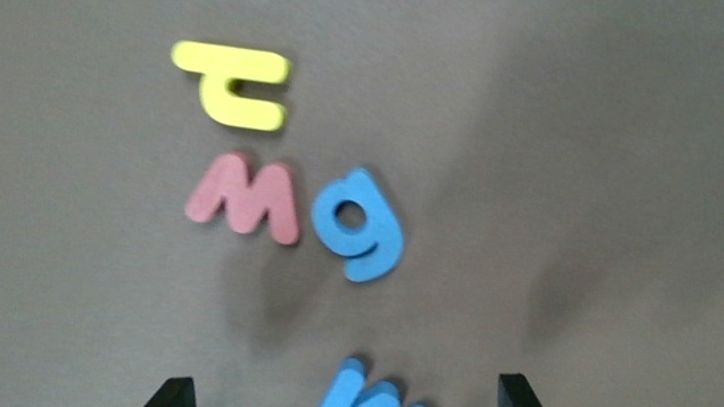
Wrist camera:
### Figure out if the end effector must move up or down in its own image frame to point at the blue letter @ column 371, row 247.
A: down B: up
B

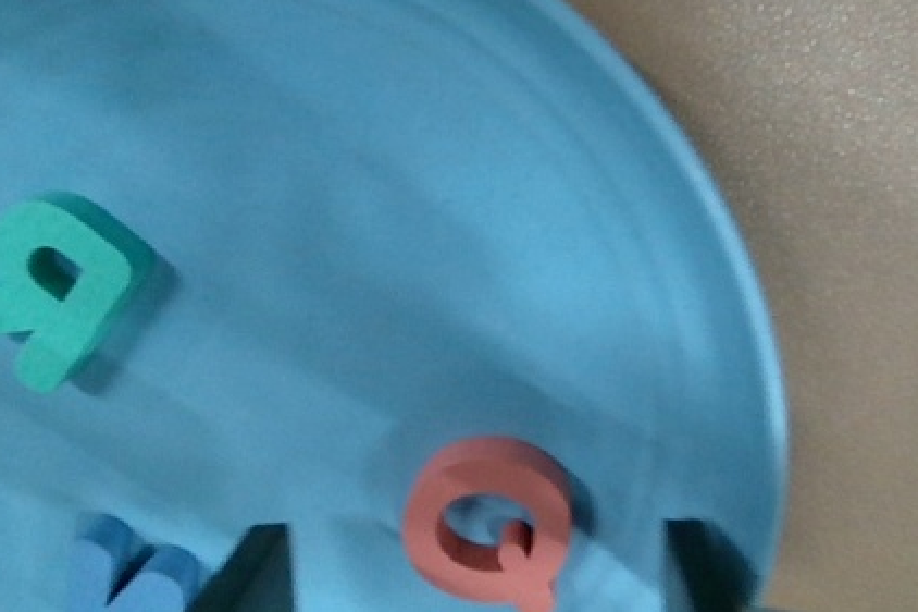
### Figure out if the end effector must move up or down in its own image frame to point at the blue plate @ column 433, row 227.
A: up B: down
A

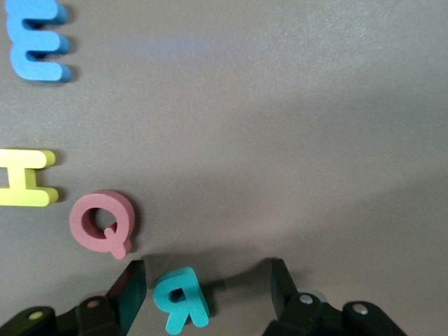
### Figure out if the end effector must move up or down in its own image frame to point at the small yellow letter.
A: down B: up
B

